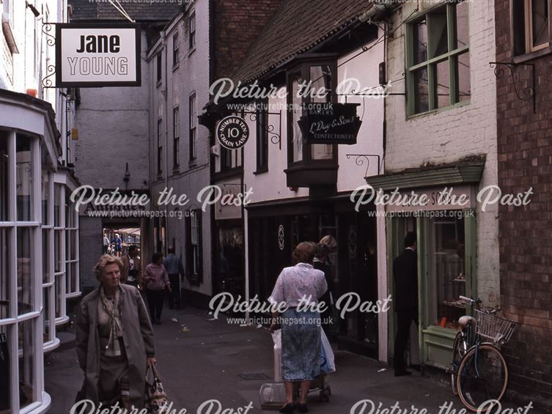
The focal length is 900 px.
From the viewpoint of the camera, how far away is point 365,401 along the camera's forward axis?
11103 millimetres

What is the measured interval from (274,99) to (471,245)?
10.0 meters

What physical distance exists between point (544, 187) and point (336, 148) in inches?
273

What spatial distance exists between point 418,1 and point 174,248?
20343mm

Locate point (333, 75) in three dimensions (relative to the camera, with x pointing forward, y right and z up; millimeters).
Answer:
(16604, 1071, 2440)

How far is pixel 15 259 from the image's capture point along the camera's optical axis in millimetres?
7687

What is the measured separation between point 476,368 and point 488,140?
283 cm

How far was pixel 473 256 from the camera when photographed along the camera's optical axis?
11.4 meters

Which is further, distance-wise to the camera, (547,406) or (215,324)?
(215,324)

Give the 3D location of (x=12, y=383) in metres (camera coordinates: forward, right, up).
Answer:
(7.54, -2.19, -1.47)

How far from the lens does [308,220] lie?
733 inches

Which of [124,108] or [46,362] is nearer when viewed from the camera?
[46,362]

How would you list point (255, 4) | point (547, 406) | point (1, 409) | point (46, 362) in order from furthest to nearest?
point (255, 4)
point (46, 362)
point (547, 406)
point (1, 409)

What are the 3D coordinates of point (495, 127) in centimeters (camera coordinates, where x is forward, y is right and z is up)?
(1095, 269, 98)

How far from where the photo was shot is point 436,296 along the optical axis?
42.2ft

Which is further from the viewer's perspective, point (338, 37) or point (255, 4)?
point (255, 4)

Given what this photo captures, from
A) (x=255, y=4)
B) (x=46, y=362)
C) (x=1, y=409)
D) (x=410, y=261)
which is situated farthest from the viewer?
(x=255, y=4)

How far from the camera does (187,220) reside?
102 feet

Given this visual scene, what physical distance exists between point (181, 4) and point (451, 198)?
23478 mm

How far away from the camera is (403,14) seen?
44.9ft

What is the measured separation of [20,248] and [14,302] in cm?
50

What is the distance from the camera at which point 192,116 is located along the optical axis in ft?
98.5

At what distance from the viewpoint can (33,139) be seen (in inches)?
310
